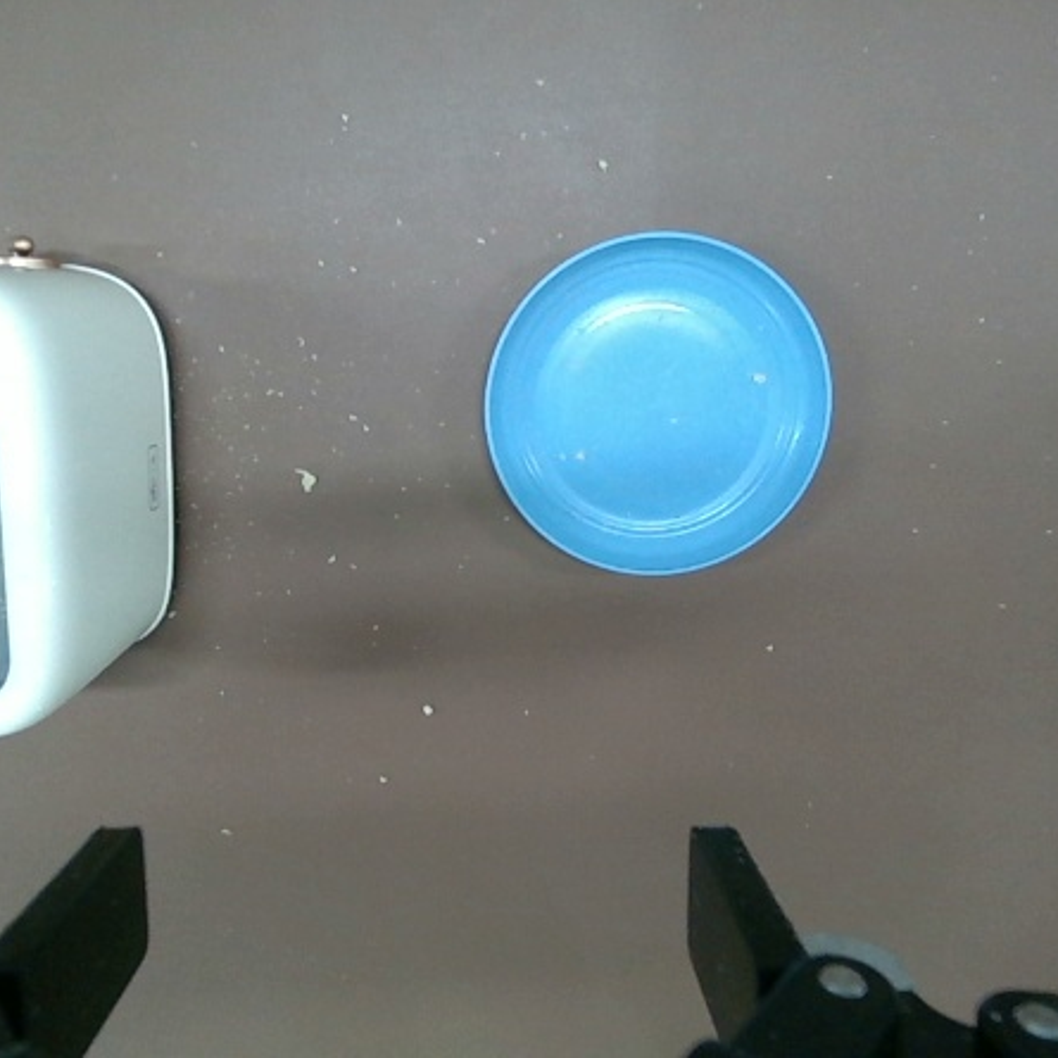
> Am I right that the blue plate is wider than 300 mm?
no
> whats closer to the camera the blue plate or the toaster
the toaster
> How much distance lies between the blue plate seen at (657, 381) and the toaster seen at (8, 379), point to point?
343 mm
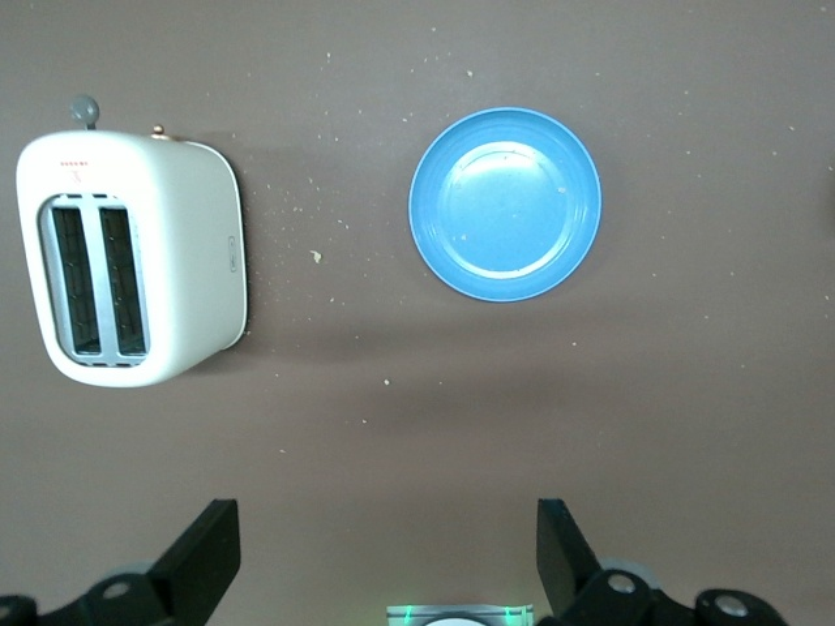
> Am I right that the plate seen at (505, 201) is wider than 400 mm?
no
